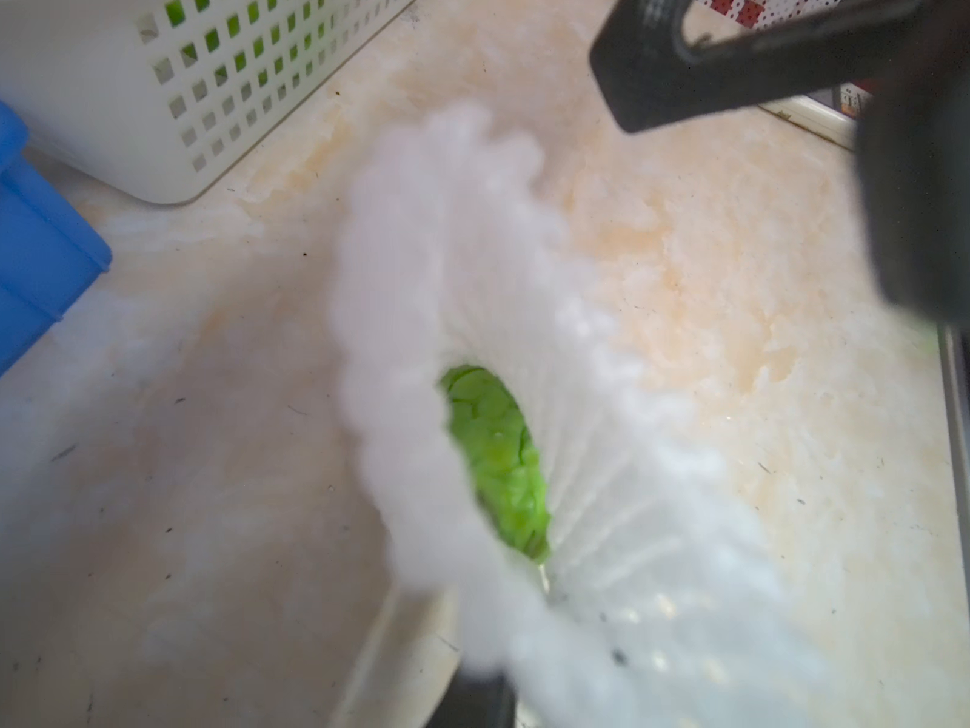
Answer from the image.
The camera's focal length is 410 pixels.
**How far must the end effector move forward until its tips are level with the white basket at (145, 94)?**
0.095 m.

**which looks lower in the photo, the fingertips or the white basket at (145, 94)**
The fingertips.

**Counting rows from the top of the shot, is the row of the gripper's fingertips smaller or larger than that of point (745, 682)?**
Smaller.

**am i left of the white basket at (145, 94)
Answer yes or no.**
No.

